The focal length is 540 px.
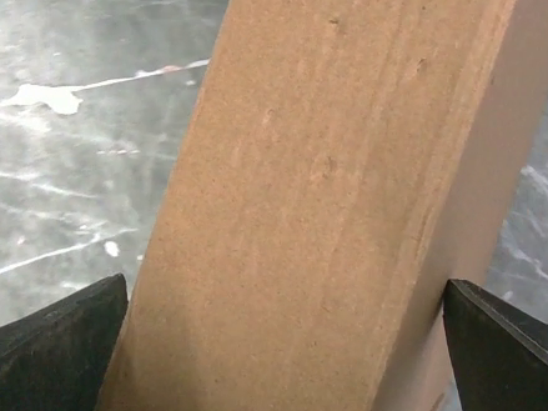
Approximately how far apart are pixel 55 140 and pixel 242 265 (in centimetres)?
20.1

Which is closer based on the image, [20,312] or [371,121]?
[371,121]

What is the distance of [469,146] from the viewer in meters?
0.118

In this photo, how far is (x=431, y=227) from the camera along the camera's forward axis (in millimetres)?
113

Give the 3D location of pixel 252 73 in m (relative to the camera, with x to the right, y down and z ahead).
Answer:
(-0.005, -0.031, 0.129)

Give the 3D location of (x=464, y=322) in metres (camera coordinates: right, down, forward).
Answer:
(0.045, 0.028, 0.125)

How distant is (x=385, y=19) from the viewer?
122 mm

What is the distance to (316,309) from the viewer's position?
0.115 m

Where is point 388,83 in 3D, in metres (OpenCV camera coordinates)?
(0.025, -0.027, 0.119)

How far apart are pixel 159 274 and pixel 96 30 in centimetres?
19.7

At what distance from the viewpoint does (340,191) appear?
118mm

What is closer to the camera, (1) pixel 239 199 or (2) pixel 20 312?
(1) pixel 239 199

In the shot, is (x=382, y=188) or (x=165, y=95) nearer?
(x=382, y=188)

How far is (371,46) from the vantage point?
12.1 cm

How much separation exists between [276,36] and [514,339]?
8.4cm

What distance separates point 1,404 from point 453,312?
0.100 meters

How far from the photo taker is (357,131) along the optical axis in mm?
119

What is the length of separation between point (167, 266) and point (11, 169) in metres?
0.197

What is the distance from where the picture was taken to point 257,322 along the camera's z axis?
0.388 feet

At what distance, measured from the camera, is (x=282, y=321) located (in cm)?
11.7

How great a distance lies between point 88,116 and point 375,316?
8.67 inches
